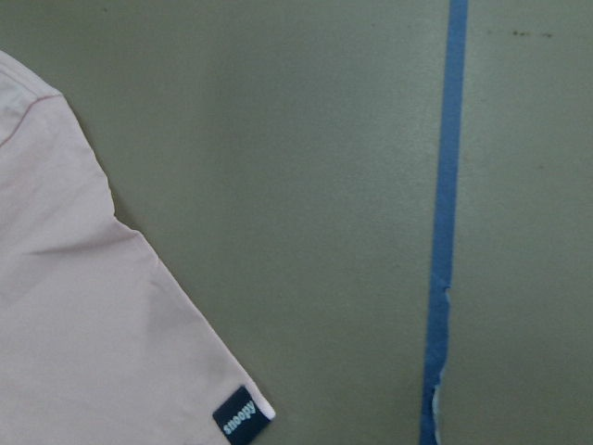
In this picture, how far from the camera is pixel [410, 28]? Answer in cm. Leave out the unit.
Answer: 24.8
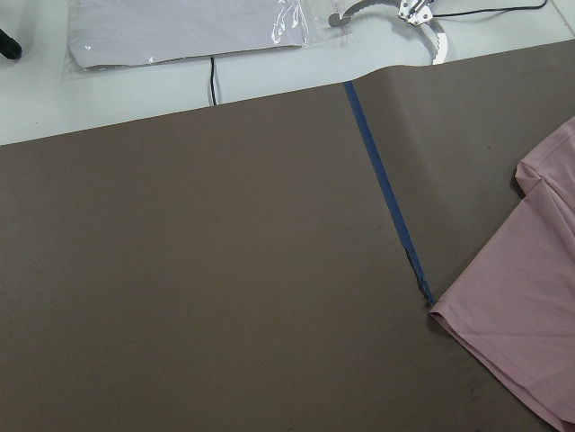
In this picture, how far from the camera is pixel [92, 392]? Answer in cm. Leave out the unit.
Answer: 34.1
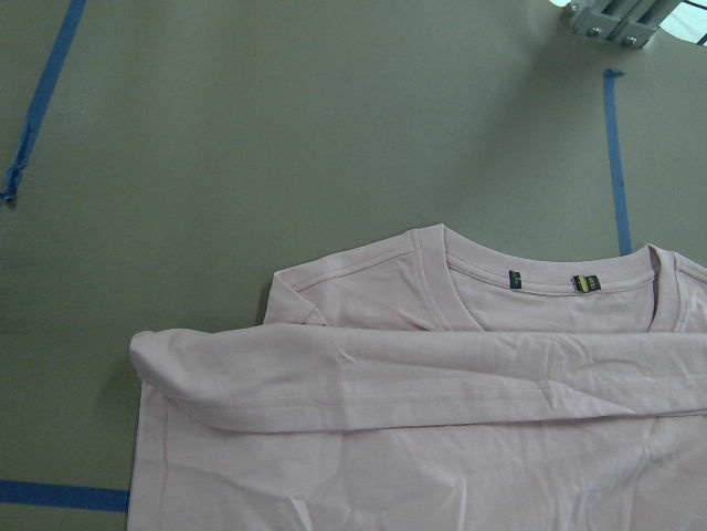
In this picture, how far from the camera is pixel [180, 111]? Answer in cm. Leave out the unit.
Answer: 33.3
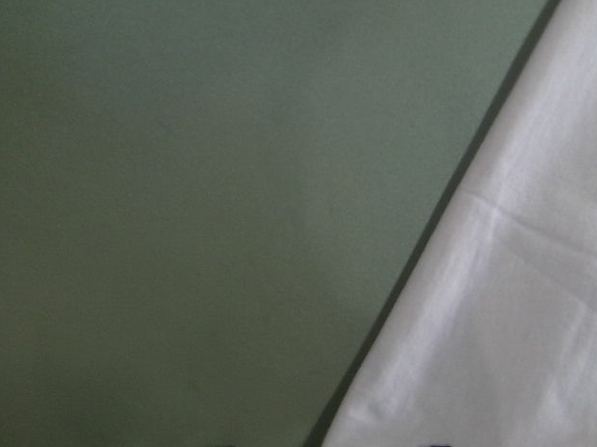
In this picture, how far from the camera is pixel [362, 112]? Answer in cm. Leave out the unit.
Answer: 16.5
